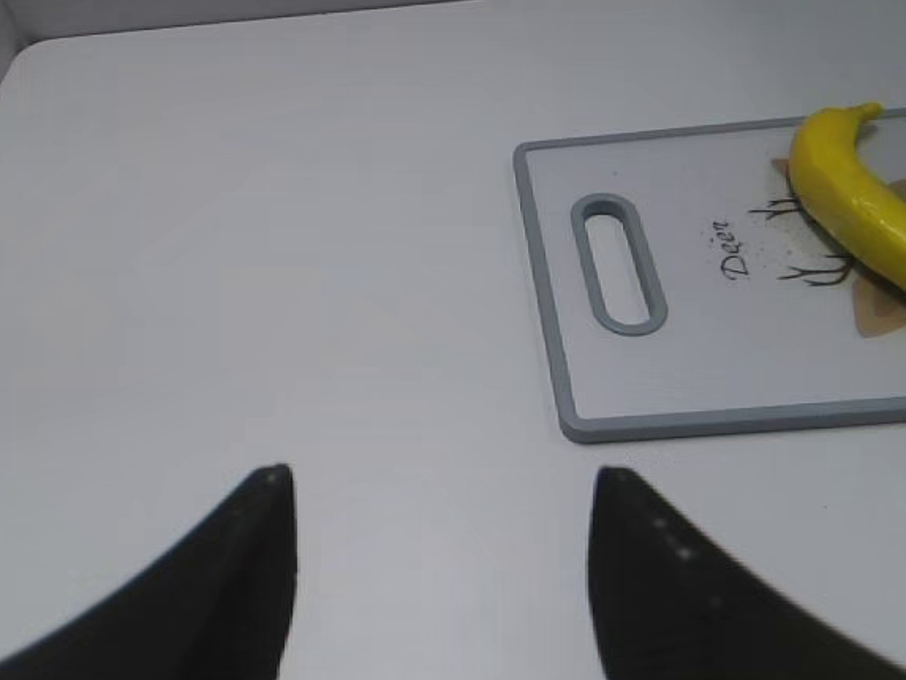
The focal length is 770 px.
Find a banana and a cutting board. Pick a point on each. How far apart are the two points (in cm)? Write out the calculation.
Banana: pixel (876, 226), depth ≈ 40.4 cm
Cutting board: pixel (750, 326), depth ≈ 40.8 cm
Gap across the image ≈ 8.1 cm
Depth gap = 40.8 − 40.4 = 0.4 cm
Total distance = √(gap across the image² + depth gap²) = √(8.1² + 0.4²) = 8.1 cm
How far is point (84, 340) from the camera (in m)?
0.443
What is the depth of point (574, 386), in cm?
39.1
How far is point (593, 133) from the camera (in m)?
0.528
